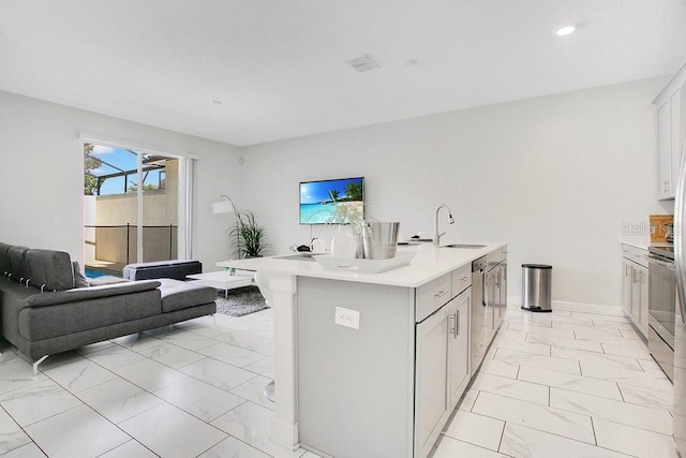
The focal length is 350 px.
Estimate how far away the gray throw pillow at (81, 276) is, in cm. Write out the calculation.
Opposite edges: (76, 261), (81, 287)
Actual span: about 26.1 cm
Span in the image = sqrt((81 - 76)^2 + (287 - 261)^2) = 26 px
Depth = focal length * actual span / span in the image = 350 * 26.1 / 26 = 351.3 cm
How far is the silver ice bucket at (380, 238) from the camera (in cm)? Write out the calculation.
Opposite edges: (380, 221), (381, 259)
Actual span: about 18.6 cm
Span in the image = sqrt((381 - 380)^2 + (259 - 221)^2) = 38 px
Depth = focal length * actual span / span in the image = 350 * 18.6 / 38 = 171.3 cm
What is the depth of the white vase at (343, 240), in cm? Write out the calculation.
Opposite edges: (343, 225), (343, 258)
Actual span: about 16.7 cm
Span in the image = 258 - 225 = 33 px
Depth = focal length * actual span / span in the image = 350 * 16.7 / 33 = 177.1 cm
